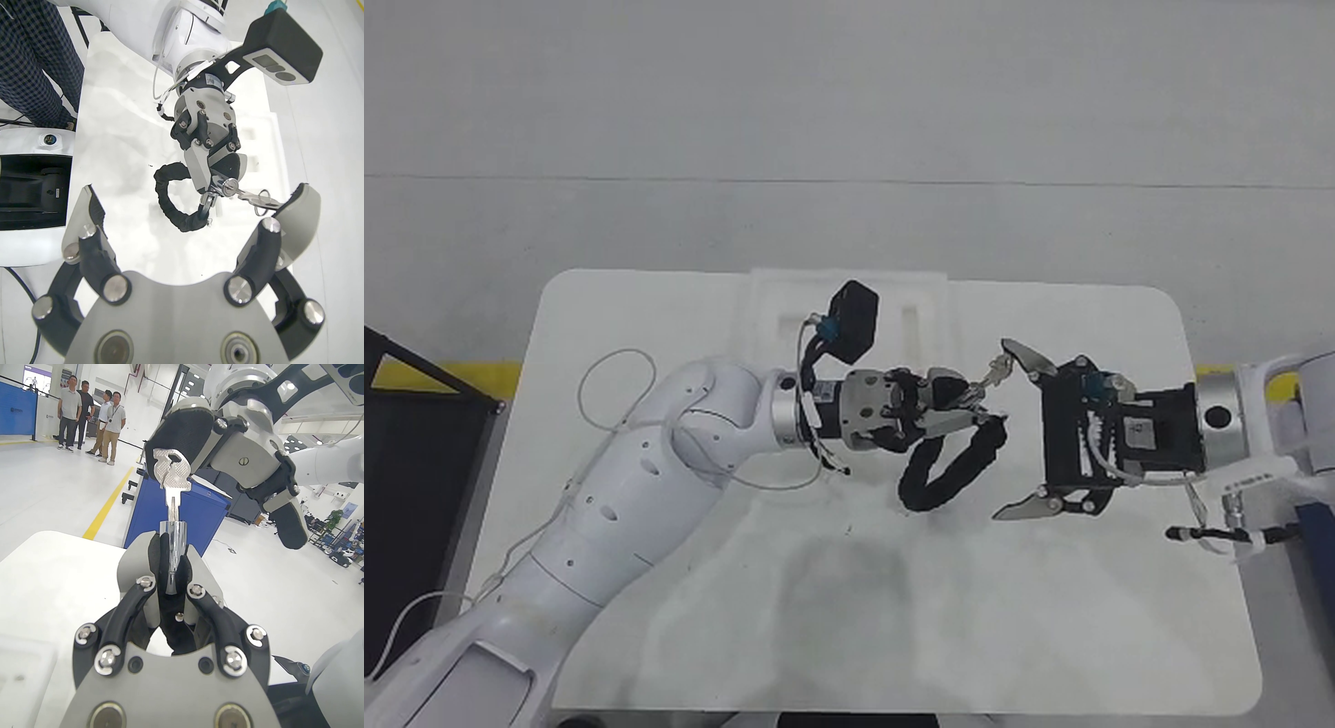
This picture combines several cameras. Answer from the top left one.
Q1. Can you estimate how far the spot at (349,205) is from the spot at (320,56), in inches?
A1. I get 61.0 in.

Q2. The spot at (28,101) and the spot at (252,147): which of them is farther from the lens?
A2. I think the spot at (28,101).

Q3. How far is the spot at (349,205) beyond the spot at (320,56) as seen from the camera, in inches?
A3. I'd say 39.7 in.

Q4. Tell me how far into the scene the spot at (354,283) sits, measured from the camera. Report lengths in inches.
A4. Close to 41.1 in.

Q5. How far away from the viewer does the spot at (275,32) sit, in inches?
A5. I'd estimate 4.3 in.

